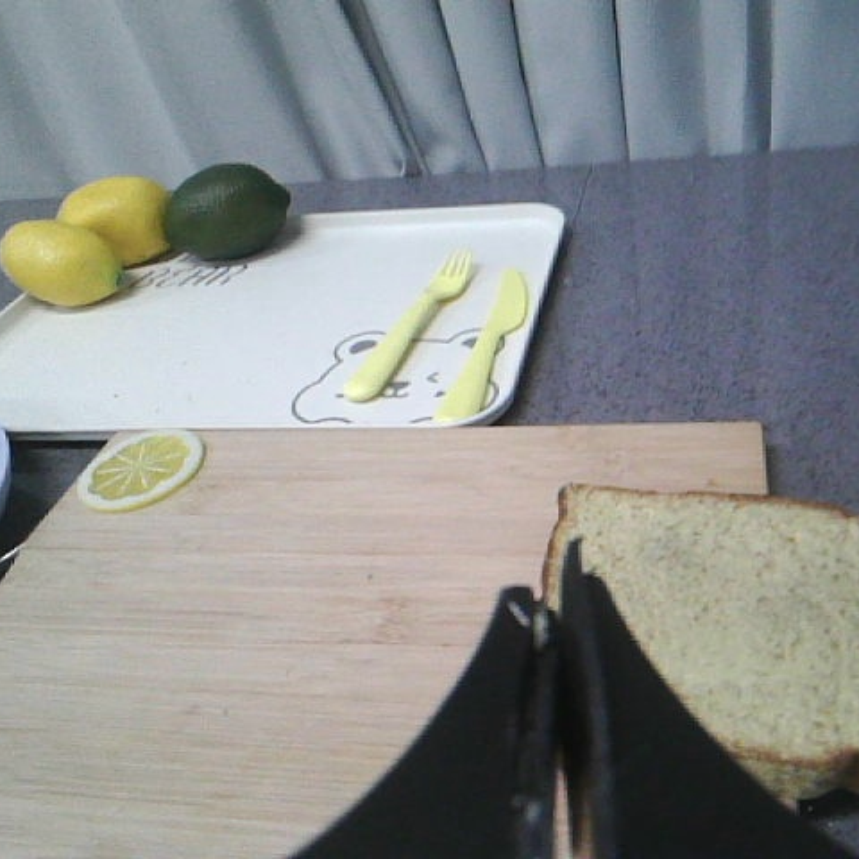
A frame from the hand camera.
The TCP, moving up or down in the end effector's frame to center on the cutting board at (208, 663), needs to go 5.3 in down.
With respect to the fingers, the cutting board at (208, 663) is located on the left.
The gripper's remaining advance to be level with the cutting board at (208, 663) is 7.0 in.
